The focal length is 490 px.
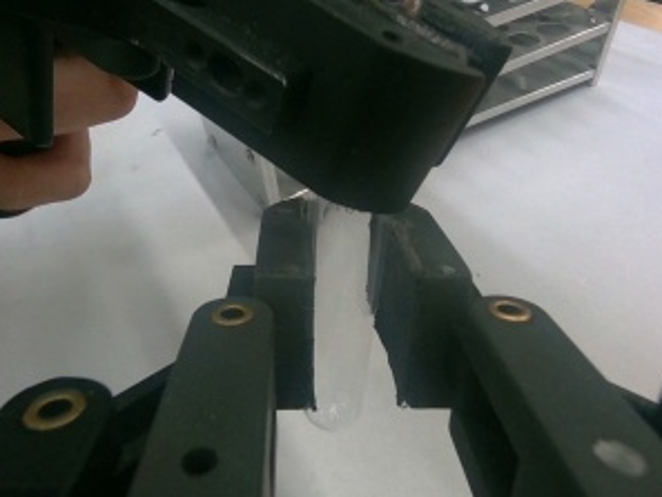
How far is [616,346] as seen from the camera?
19.6 cm

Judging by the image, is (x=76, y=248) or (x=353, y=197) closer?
(x=353, y=197)

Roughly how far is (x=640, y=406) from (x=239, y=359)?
0.054 meters

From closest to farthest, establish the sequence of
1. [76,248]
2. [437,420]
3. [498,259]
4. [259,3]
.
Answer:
[259,3], [437,420], [498,259], [76,248]

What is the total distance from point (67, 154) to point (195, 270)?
105 mm

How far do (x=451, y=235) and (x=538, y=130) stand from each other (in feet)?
0.356

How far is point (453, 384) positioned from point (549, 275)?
161 mm

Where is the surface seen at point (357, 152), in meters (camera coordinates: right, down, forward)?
(0.003, -0.013, 0.064)

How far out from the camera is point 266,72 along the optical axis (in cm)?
6.0

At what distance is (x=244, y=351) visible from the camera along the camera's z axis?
65 mm

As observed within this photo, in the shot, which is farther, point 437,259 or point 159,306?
point 159,306

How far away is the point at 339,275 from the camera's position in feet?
0.290

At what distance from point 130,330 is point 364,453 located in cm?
11.6

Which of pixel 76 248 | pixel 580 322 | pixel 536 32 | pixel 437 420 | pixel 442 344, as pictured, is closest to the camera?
pixel 442 344

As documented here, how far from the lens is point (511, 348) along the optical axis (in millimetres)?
67

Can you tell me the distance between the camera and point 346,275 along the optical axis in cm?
8.8

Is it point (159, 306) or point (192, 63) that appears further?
point (159, 306)

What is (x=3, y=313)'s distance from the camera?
0.740ft

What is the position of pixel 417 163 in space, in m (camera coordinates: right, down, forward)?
(0.012, -0.012, 0.070)

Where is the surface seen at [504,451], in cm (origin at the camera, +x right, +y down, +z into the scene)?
(2.3, 2.7, 6.7)

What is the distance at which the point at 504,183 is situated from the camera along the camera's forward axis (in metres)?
0.268

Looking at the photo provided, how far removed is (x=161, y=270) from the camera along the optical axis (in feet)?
0.783

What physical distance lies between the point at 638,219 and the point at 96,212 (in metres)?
0.287
